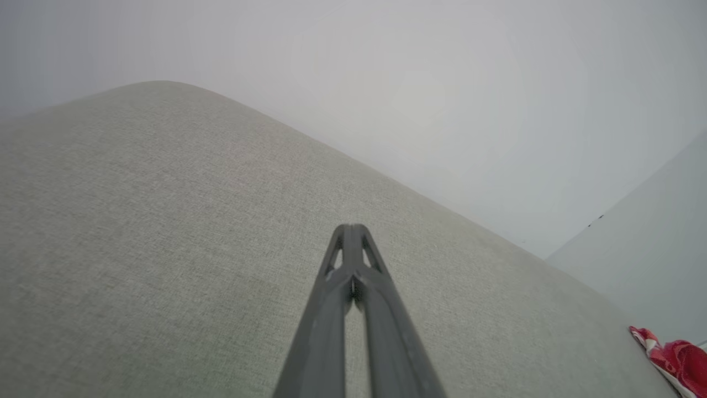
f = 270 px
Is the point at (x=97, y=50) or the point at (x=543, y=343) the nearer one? Checking the point at (x=97, y=50) against the point at (x=543, y=343), the one with less depth is the point at (x=543, y=343).
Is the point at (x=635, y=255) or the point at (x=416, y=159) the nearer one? Checking the point at (x=635, y=255) against the point at (x=416, y=159), the one with less depth is the point at (x=416, y=159).
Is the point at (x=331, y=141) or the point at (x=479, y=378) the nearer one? Checking the point at (x=331, y=141) against the point at (x=479, y=378), the one with less depth is the point at (x=479, y=378).
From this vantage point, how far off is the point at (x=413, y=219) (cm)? Seen from the camera, the point at (x=413, y=219) lies at a depth of 37.2 centimetres.
